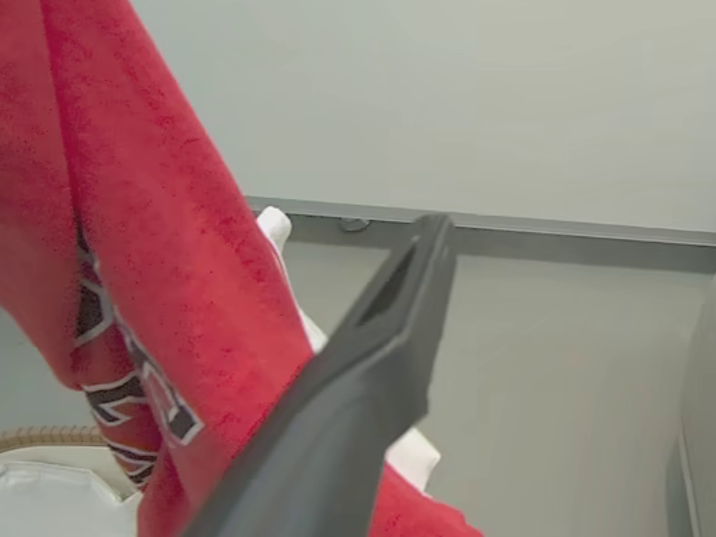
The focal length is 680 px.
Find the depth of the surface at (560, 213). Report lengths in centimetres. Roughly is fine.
approximately 74 cm
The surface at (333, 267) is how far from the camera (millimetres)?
approximately 854 mm
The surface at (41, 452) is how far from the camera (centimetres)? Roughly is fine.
approximately 54 cm
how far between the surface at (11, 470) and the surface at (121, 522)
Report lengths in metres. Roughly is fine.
approximately 0.08 m
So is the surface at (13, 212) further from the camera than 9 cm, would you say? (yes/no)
yes
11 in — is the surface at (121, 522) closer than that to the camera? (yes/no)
no
